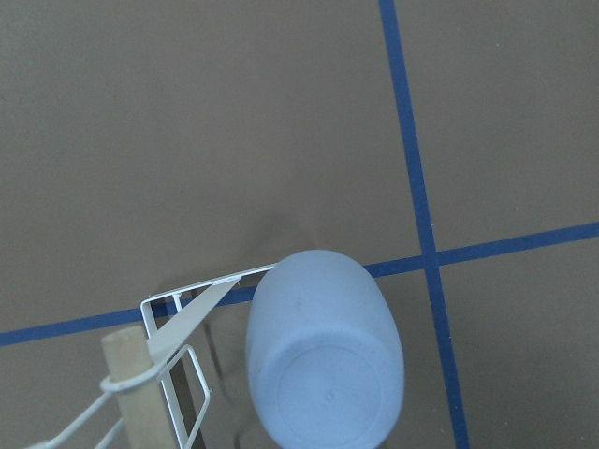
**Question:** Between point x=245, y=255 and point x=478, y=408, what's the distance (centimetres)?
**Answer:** Estimated: 20.4 centimetres.

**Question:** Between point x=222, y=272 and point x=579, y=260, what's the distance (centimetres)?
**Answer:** Estimated: 25.4 centimetres.

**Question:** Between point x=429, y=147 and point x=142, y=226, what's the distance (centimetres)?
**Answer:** Estimated: 21.4 centimetres.

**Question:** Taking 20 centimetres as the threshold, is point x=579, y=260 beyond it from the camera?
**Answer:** yes

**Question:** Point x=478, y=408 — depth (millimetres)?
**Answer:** Around 317 millimetres.

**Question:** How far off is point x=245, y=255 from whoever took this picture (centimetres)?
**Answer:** I'd say 31.7 centimetres.

